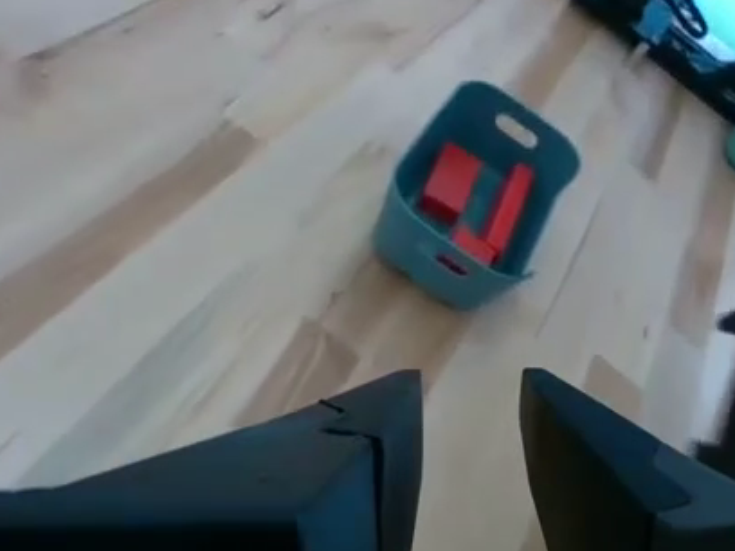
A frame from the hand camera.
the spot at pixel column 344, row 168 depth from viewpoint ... 0.41 metres
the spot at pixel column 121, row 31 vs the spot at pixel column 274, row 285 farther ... the spot at pixel column 121, row 31
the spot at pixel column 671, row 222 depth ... 0.52 metres
